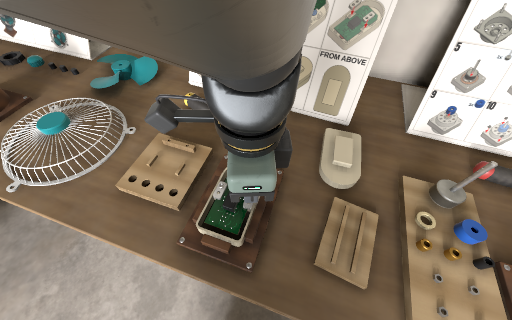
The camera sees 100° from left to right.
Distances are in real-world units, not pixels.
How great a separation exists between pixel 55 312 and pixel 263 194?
4.303ft

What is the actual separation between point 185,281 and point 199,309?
0.450 ft

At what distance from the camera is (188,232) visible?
342mm

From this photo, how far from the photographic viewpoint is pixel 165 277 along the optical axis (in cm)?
103.6

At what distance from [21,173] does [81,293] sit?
926mm

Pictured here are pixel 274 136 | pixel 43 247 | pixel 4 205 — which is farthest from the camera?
pixel 4 205

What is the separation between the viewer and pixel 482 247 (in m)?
0.327

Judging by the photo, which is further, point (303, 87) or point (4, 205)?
point (4, 205)

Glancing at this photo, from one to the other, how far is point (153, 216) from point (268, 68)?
35.6cm

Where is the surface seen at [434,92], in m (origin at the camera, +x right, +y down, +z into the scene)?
(0.366, -0.139, 0.444)

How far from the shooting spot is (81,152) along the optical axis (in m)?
0.444

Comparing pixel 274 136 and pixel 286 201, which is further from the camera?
pixel 286 201

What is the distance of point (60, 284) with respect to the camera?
3.324ft

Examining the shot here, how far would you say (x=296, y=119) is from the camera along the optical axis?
510mm

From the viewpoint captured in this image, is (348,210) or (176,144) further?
(176,144)

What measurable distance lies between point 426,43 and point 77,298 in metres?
1.591

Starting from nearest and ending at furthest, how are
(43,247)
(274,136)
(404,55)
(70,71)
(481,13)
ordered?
(274,136)
(481,13)
(404,55)
(70,71)
(43,247)

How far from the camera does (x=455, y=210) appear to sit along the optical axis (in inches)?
14.23

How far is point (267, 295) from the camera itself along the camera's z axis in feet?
0.991

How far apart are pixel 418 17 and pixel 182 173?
0.620 m

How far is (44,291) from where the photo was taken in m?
0.996

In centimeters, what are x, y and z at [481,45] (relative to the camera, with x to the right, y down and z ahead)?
(41.6, -21.1, 39.9)

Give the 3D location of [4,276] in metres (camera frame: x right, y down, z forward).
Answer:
(-1.195, 0.554, 1.029)
